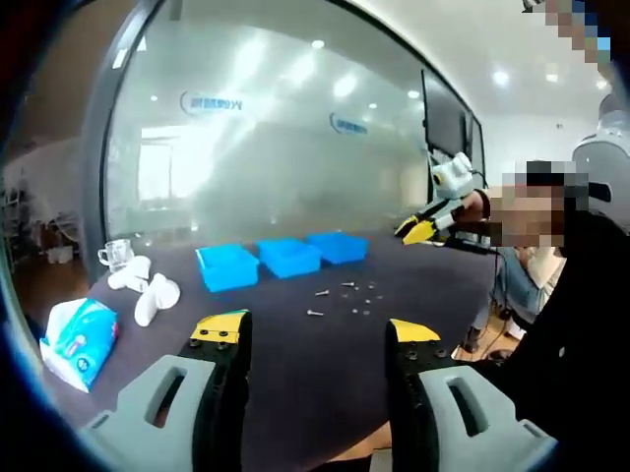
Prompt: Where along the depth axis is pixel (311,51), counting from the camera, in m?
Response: I'd say 0.733 metres.

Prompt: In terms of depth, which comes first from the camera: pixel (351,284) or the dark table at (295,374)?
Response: Going with the dark table at (295,374).

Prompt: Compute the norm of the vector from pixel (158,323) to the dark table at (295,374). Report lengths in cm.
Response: Roughly 22.9 centimetres in a straight line.

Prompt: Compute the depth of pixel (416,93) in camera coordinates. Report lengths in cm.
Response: 126.4 centimetres.

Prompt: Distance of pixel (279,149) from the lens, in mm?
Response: Close to 758 millimetres.

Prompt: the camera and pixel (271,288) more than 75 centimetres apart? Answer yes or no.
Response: No

